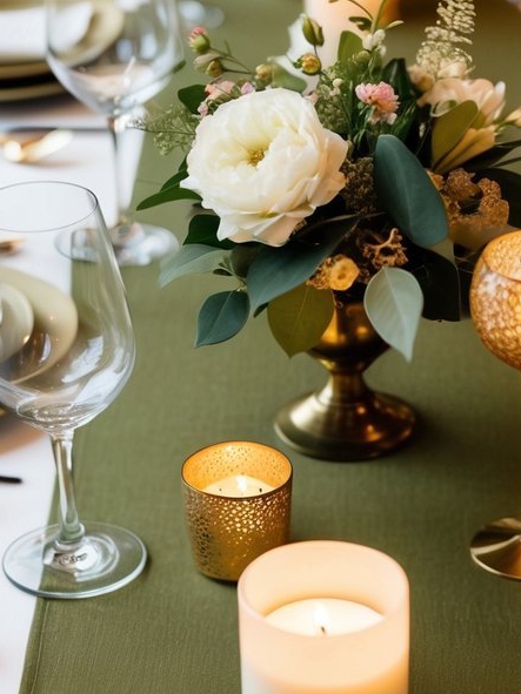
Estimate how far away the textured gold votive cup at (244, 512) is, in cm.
98.0
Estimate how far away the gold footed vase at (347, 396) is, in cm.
114.1
